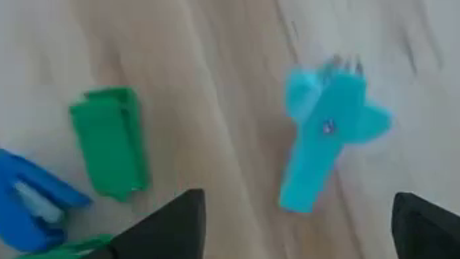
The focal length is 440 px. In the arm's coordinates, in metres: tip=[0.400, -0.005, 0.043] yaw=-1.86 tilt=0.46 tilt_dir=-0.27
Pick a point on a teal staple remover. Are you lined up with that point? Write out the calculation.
Teal staple remover: pixel (341, 120)
Where the gripper would land: (293, 200)
Gap right in the picture ~ 0.013 m
Gap up in the picture ~ 0.025 m
Picture right, in the arm's axes = (cos(yaw), sin(yaw)) = (cos(-1.86), sin(-1.86)) = (-0.285, -0.958)
Picture up, in the arm's axes = (-sin(yaw), cos(yaw)) = (0.958, -0.285)
Move = gap right * picture right + gap up * picture up = 0.013 * (-0.285, -0.958) + 0.025 * (0.958, -0.285) = (0.020, -0.020) m
New position = tip + move = (0.400, -0.005) + (0.020, -0.020) = (0.420, -0.025) m
Distance to move = sqrt(0.020**2 + (-0.020)**2) = 0.028 m
Lined up (within 0.02 m)? 0.028 >= 0.02, so no
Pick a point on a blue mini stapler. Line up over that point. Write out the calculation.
Blue mini stapler: pixel (24, 197)
Where the gripper would land: (293, 200)
Gap right in the picture ~ -0.094 m
Gap up in the picture ~ 0.000 m
Picture right, in the arm's axes = (cos(yaw), sin(yaw)) = (cos(-1.86), sin(-1.86)) = (-0.285, -0.958)
Picture up, in the arm's axes = (-sin(yaw), cos(yaw)) = (0.958, -0.285)
Move = gap right * picture right + gap up * picture up = -0.094 * (-0.285, -0.958) + 0.000 * (0.958, -0.285) = (0.027, 0.090) m
New position = tip + move = (0.400, -0.005) + (0.027, 0.090) = (0.427, 0.085) m
Distance to move = sqrt(0.027**2 + 0.090**2) = 0.094 m
Lined up already (within 0.02 m)? 0.094 >= 0.02, so no
